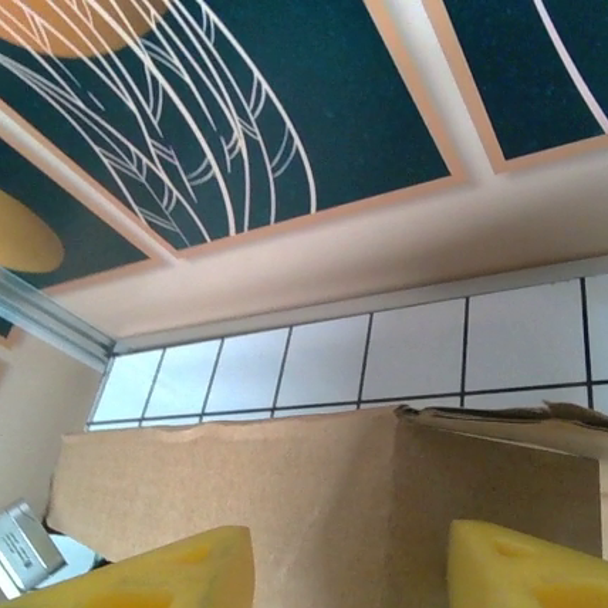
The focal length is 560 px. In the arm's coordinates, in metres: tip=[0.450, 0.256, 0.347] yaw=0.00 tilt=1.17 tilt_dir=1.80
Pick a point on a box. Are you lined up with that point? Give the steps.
Box: at (348, 497)
Spot straight below the gripper: (358, 558)
Offset right in the image ≈ -0.001 m
Offset up in the image ≈ 0.011 m
Image right, in the arm's axes = (cos(yaw), sin(yaw)) = (cos(0.00), sin(0.00)) = (1.000, 0.000)
Image up, in the arm's axes = (-sin(yaw), cos(yaw)) = (0.000, 1.000)
Move = offset right * image right + offset up * image up = -0.001 * (1.000, 0.000) + 0.011 * (0.000, 1.000) = (-0.001, 0.011) m
Goal = tip + move = (0.450, 0.256) + (-0.001, 0.011) = (0.449, 0.267) m
Distance to move = sqrt((-0.001)^2 + 0.011^2) = 0.011 m
Lined up (within 0.02 m)? 0.011 < 0.02, so yes
